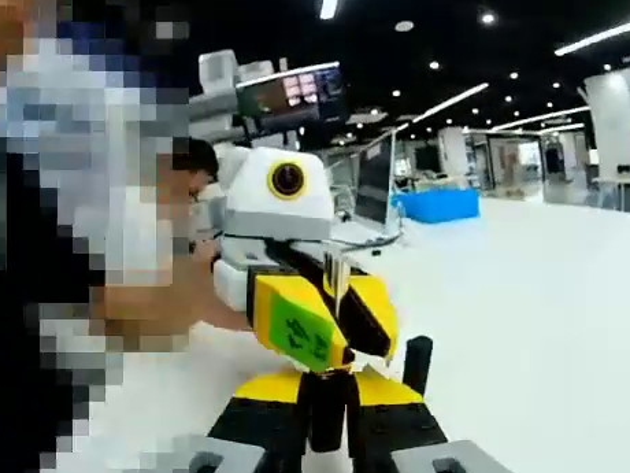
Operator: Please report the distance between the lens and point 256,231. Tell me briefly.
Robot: Point 256,231 appears at a camera distance of 0.197 meters.
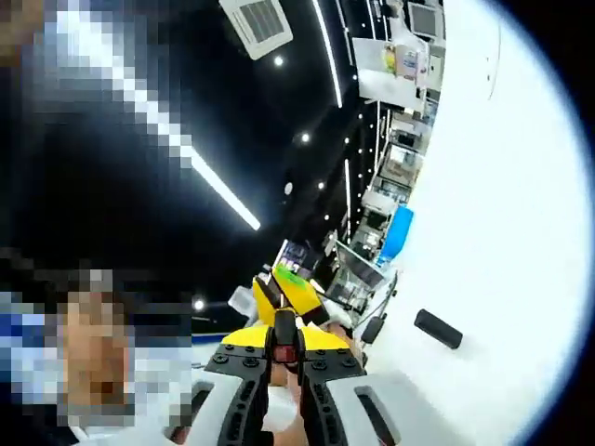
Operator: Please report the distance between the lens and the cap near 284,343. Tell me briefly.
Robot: The cap near 284,343 appears at a camera distance of 0.098 meters.
